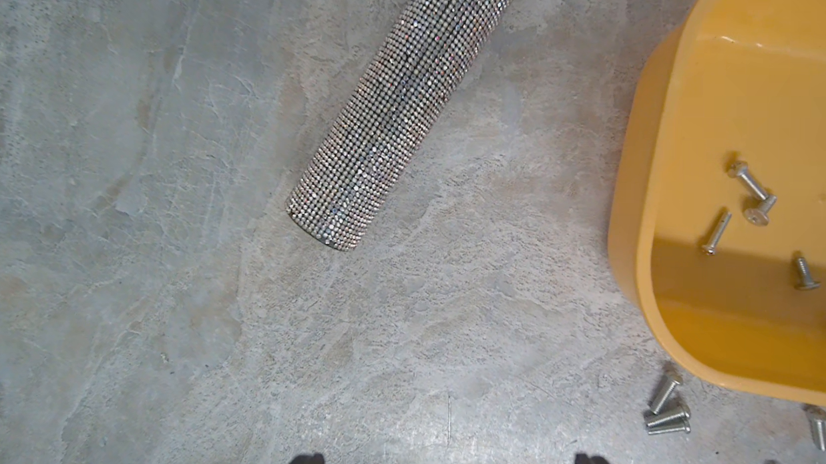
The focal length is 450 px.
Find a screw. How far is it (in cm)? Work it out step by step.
Position in the image: (725, 215)
Opposite edges: (705, 253), (728, 211)
Span in the image = √((728 − 705)² + (253 − 211)²) = 48 px
Actual span ≈ 2.4 cm
Distance from the camera = focal length × actual span / span in the image = 450 × 2.4 / 48 = 22.5 cm
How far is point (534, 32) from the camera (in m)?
0.226
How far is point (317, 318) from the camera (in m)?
0.236
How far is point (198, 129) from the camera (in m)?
0.226
